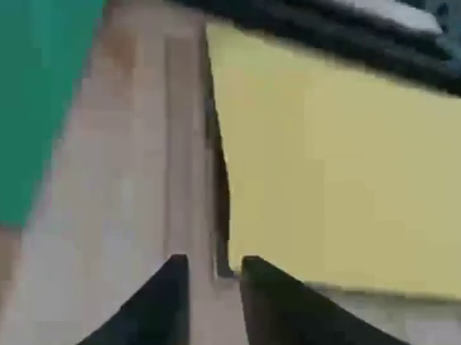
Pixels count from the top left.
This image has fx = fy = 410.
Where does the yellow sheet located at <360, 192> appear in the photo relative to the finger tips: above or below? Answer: Above.
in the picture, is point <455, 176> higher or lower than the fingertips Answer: Higher.
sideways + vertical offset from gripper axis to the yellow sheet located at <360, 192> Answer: Right 11.2 cm / down 3.5 cm.
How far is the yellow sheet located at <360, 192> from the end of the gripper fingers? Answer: 20.9 cm.
